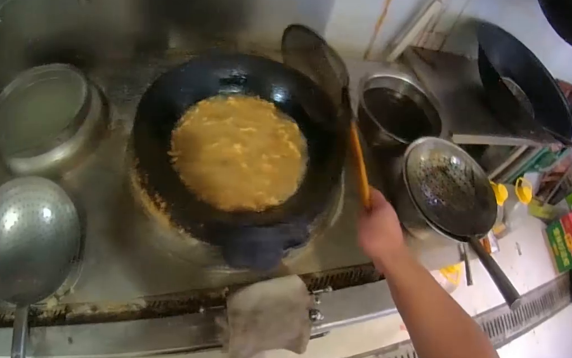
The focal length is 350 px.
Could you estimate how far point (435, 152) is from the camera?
2.751 ft

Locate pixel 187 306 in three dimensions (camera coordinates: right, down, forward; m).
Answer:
(-0.194, 0.255, 0.635)

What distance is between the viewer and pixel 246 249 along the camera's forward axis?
70.5 cm

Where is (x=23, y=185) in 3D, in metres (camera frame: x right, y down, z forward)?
(-0.610, -0.005, 0.635)

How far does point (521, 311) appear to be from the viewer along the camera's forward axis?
5.396ft

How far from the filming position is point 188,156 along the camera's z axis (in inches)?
28.73

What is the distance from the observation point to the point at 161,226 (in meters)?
0.68

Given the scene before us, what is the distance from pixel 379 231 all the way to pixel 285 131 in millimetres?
401

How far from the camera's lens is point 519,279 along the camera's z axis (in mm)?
1749

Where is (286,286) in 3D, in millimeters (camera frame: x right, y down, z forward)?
(2, 197, 615)

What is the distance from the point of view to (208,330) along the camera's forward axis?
614 millimetres

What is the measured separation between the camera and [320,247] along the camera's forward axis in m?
0.79

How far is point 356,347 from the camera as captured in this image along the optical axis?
1383 millimetres

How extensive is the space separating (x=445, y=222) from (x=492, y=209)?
0.510 ft
